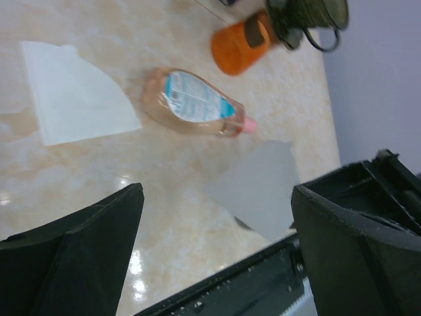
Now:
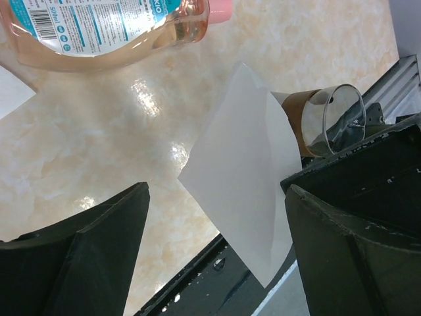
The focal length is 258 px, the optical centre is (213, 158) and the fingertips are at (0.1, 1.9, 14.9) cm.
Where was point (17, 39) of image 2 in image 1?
[157, 99]
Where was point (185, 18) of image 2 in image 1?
[231, 122]
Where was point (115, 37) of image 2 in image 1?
[200, 116]
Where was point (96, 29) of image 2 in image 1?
[194, 109]
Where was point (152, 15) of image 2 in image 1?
[220, 114]
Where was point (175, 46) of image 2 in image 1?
[217, 136]
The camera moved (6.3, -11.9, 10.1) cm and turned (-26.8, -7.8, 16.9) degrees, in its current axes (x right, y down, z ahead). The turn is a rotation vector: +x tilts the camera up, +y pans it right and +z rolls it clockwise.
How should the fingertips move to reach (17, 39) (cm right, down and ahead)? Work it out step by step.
In image 1: (157, 99)
Lens distortion: small
With the camera's turn undone = (157, 99) rotated by (26.8, 7.8, -16.9) degrees = (146, -29)
Shift in x = 146 − 17 = 129 px
Pixels from centre = 146 − 213 = -67 px
Depth = (focal length × move right − pixels from centre × move ahead) / shift = (258 × 6.3 − (-67) × 10.1) / 129 = (1625.4 − (-676.7)) / 129 = 2302.1 / 129 = 17.8 cm
Right of the camera ≈ -13.7 cm
Down from the camera ≈ -8.3 cm
From the fingertips = (right, down, depth) − fingertips = (-13.7, -8.3, 17.8) − (0.1, 1.9, 14.9) = (-13.8, -10.2, 2.9) cm
Would closing now pinch that exact spot? no
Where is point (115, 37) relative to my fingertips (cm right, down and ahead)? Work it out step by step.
In image 1: (200, 116)
Lens distortion: small
With the camera's turn undone = (200, 116) rotated by (26.8, 7.8, -16.9) degrees = (202, -26)
Shift in x = 202 − 115 = 87 px
Pixels from centre = 202 − 213 = -11 px
Depth = (focal length × move right − pixels from centre × move ahead) / shift = (258 × 6.3 − (-11) × 10.1) / 87 = (1625.4 − (-111.1)) / 87 = 1736.5 / 87 = 20.0 cm
Right of the camera ≈ -7.7 cm
Down from the camera ≈ -9.5 cm
From the fingertips = (right, down, depth) − fingertips = (-7.7, -9.5, 20.0) − (0.1, 1.9, 14.9) = (-7.8, -11.4, 5.1) cm
Would closing now pinch that exact spot? no
